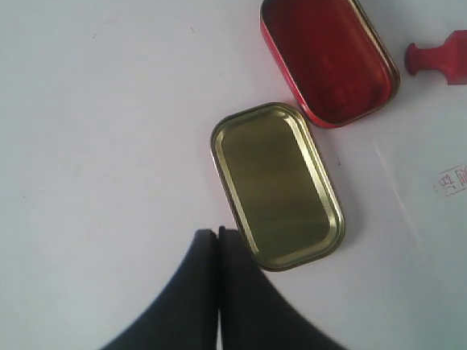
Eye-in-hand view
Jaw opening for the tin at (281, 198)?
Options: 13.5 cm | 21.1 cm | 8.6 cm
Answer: 8.6 cm
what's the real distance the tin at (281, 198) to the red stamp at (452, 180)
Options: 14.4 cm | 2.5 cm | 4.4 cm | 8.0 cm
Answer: 14.4 cm
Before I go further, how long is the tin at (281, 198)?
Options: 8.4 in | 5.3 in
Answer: 5.3 in
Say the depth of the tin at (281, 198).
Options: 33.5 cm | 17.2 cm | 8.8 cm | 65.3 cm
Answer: 33.5 cm
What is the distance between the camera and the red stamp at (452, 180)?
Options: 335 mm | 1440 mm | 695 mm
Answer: 335 mm
